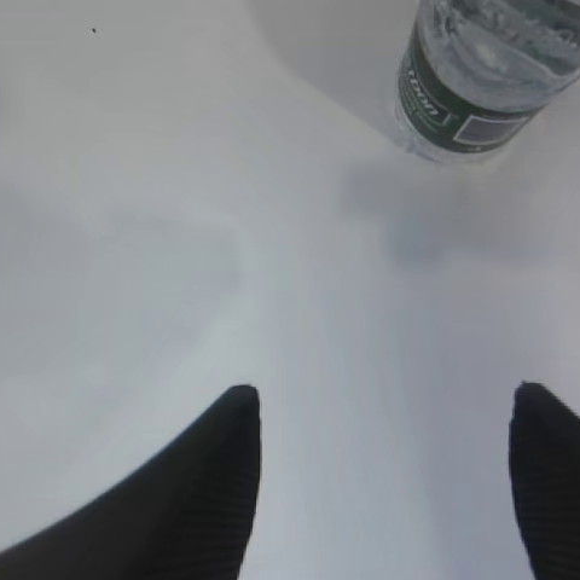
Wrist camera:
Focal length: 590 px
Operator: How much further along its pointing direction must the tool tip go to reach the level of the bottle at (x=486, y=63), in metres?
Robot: About 0.080 metres along the axis.
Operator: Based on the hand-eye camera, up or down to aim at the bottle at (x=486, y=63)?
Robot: Up, in the camera frame.
